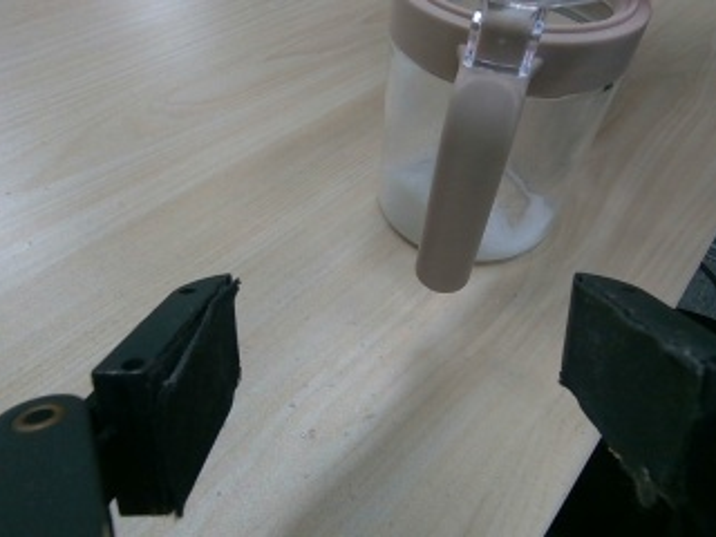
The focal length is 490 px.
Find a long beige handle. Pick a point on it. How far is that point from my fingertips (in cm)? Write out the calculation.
Where the fingertips would meet: pixel (406, 301), depth ≈ 11.4 cm
Long beige handle: pixel (482, 119), depth ≈ 11.9 cm
Ahead = object depth − fingertip depth = 11.9 − 11.4 = 0.5 cm
Right of the fingertips ≈ 1.9 cm
Down from the fingertips ≈ -4.4 cm
Distance = √(ahead² + right² + down²) = √(0.5² + 1.9² + (-4.4)²) = 4.8 cm
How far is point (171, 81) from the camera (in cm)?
27.6
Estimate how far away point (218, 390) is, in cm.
8.7
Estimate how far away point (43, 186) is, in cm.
21.3
